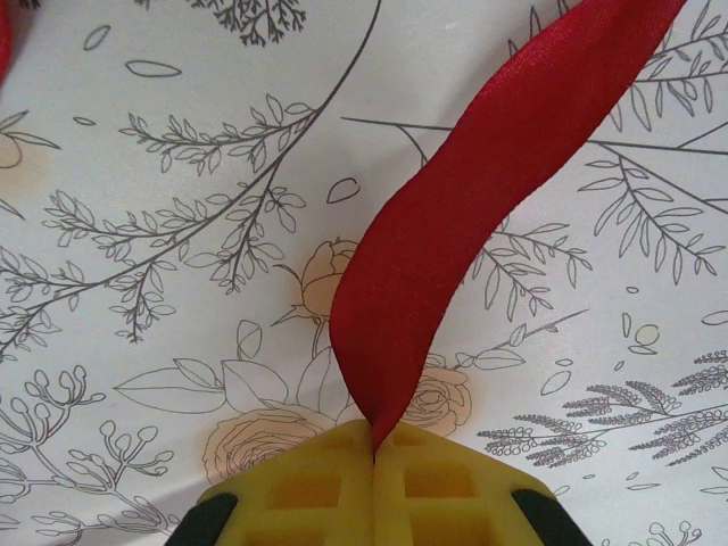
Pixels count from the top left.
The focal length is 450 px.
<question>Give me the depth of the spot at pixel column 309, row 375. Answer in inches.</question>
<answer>The camera is 4.2 inches from the spot at pixel column 309, row 375.</answer>
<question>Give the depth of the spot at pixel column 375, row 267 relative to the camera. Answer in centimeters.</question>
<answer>That's 8.8 centimeters.</answer>
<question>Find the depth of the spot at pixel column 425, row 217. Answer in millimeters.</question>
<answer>I'd say 85 millimeters.</answer>
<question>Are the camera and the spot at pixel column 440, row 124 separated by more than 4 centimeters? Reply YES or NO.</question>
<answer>YES</answer>
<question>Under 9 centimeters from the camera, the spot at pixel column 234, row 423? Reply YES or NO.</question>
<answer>NO</answer>
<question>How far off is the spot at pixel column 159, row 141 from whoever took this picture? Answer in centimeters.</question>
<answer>It's 8.1 centimeters away.</answer>
